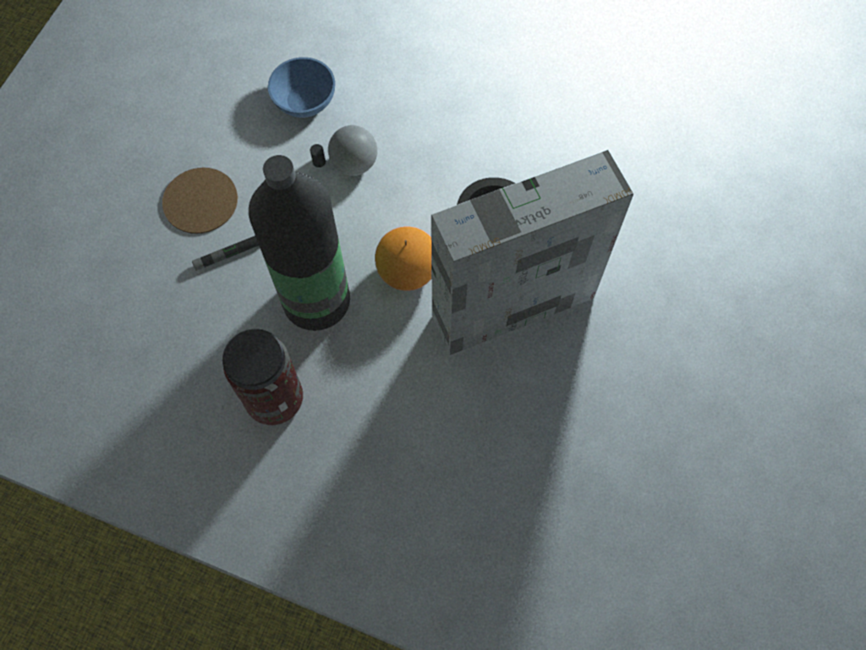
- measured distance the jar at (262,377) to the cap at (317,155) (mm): 374
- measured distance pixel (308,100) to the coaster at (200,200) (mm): 212
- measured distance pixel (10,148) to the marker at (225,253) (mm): 359
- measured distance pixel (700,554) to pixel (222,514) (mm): 557
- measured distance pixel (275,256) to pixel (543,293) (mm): 321
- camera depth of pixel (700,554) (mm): 1061
